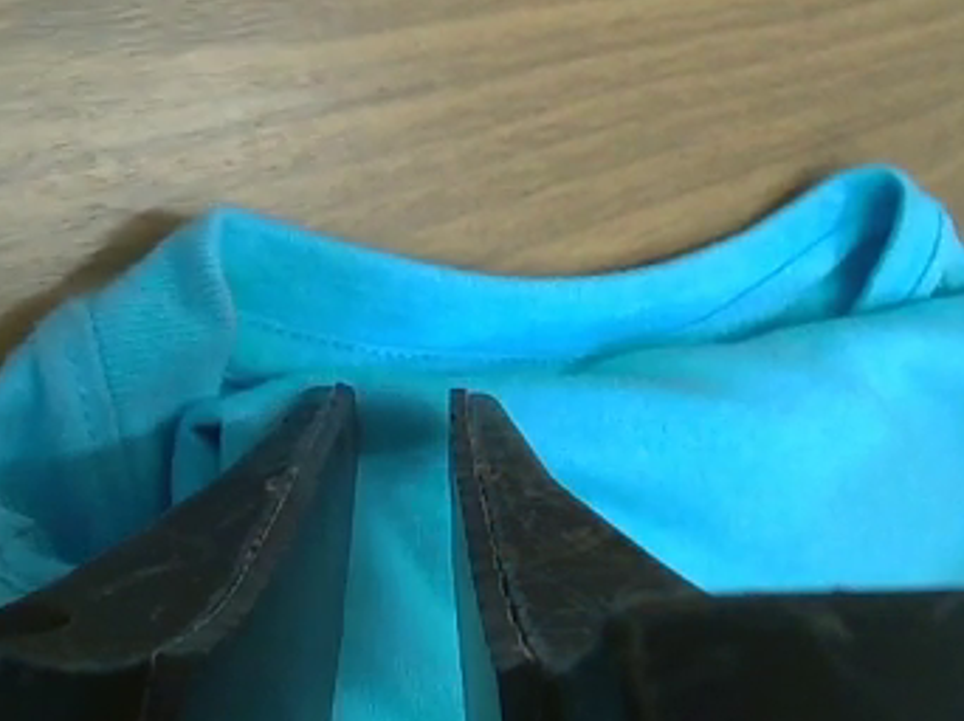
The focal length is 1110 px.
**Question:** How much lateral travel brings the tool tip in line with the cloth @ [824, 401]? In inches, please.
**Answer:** It's 3.0 in right.

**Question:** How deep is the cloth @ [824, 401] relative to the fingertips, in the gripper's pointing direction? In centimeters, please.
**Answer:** I'd say 2.9 cm.

